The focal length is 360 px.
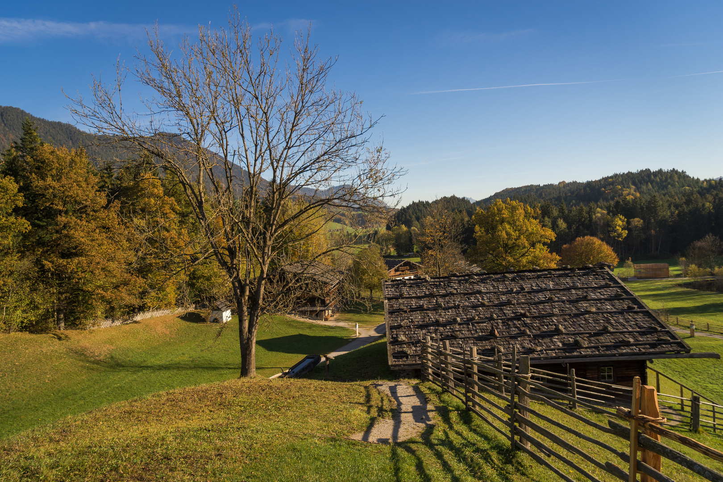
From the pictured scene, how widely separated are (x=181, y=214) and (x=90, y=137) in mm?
23567

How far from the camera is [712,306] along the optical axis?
138ft

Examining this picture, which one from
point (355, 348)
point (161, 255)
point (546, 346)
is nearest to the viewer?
point (161, 255)

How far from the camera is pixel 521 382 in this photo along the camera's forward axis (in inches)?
296

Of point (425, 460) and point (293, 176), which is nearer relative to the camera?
point (425, 460)

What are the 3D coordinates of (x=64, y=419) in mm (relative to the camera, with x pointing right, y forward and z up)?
(-7496, 9117, -4500)

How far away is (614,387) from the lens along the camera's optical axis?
42.1 feet

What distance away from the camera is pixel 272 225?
13375 mm

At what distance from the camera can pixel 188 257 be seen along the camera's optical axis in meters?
13.9

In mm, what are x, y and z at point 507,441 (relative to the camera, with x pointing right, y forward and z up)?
(3134, 7746, -4301)

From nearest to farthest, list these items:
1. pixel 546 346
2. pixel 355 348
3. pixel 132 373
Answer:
pixel 546 346, pixel 132 373, pixel 355 348

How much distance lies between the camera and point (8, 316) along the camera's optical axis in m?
22.9

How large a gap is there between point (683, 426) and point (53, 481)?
18.9 metres

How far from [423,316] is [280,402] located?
837cm

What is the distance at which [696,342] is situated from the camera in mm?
28266

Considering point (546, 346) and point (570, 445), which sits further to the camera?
point (546, 346)

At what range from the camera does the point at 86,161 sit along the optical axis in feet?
94.4

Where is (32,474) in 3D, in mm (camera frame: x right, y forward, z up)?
(-4773, 5246, -3393)

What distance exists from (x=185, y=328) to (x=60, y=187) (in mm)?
14697

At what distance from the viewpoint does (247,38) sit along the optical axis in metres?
12.1

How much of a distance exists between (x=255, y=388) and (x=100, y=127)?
963 cm

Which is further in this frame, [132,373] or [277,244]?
[132,373]

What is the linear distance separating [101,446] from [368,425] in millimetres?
5197
